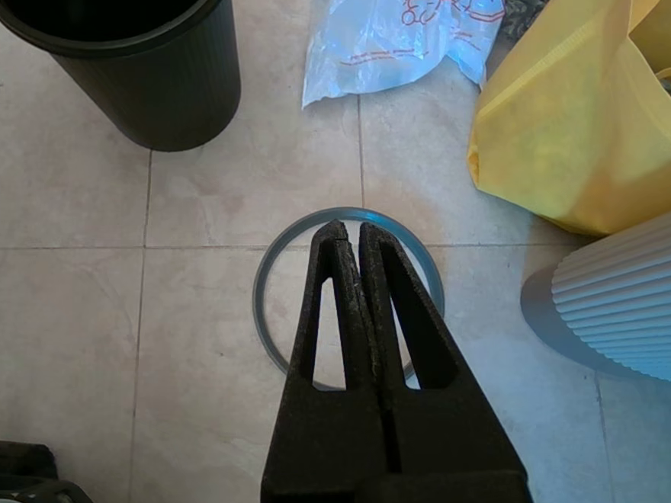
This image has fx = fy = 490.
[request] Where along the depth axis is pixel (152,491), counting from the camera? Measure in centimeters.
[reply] 59.4
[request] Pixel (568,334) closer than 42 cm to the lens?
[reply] No.
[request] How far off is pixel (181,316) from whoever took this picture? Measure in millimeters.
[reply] 645
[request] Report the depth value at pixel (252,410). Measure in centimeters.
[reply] 62.4
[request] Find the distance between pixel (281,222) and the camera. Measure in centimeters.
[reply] 68.5
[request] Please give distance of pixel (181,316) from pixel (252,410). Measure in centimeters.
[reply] 15.5
